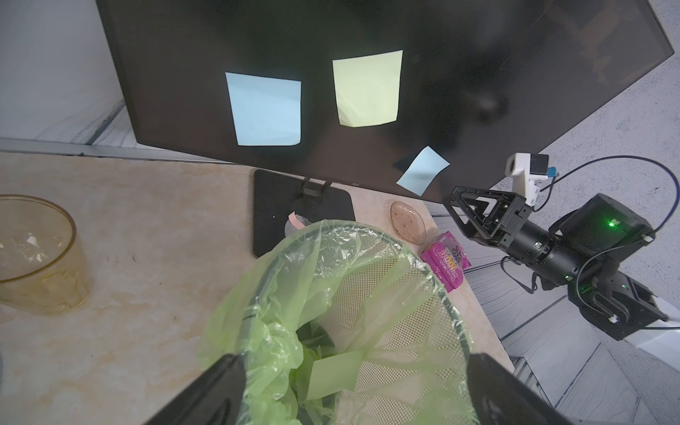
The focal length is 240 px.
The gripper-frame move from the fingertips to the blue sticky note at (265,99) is 0.088 m to the left, 0.080 m up and 0.231 m forward.
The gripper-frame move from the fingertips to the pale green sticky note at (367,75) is 0.024 m to the right, 0.102 m up and 0.235 m forward.
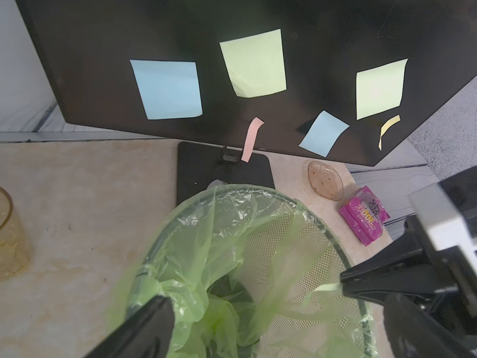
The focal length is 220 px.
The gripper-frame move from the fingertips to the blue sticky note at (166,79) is 0.130 m to the left, 0.053 m up and 0.242 m forward.
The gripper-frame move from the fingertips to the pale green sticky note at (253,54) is 0.018 m to the left, 0.080 m up and 0.247 m forward.
